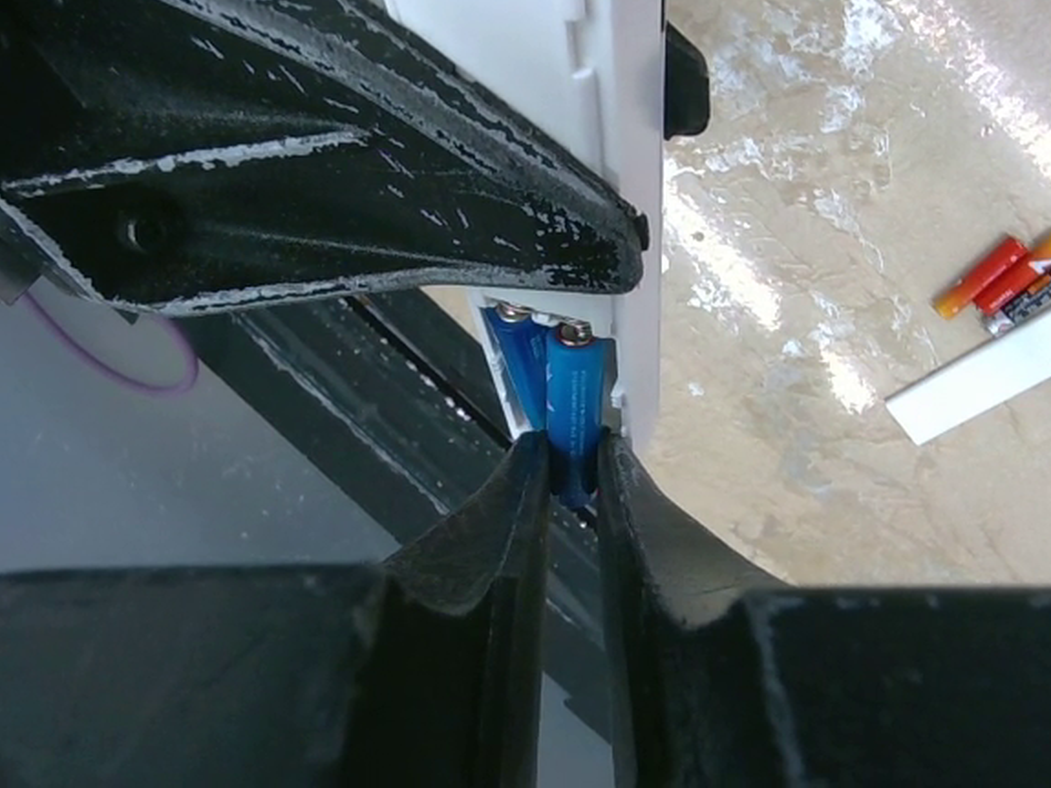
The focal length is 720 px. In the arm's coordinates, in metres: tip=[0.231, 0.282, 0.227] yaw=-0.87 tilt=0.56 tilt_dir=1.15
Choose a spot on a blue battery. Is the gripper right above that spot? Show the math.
Blue battery: at (576, 357)
Where the gripper would land: (574, 446)
Gap right in the picture ≈ 0.006 m
Gap up in the picture ≈ 0.027 m
Picture right, in the arm's axes = (cos(yaw), sin(yaw)) = (cos(-0.87), sin(-0.87)) = (0.645, -0.764)
Picture up, in the arm's axes = (-sin(yaw), cos(yaw)) = (0.764, 0.645)
Move = gap right * picture right + gap up * picture up = 0.006 * (0.645, -0.764) + 0.027 * (0.764, 0.645) = (0.024, 0.013) m
Target = tip + move = (0.231, 0.282) + (0.024, 0.013) = (0.255, 0.295) m
Length of the move = sqrt(0.024^2 + 0.013^2) = 0.027 m
Lined up (within 0.02 m)? 0.027 >= 0.02, so no
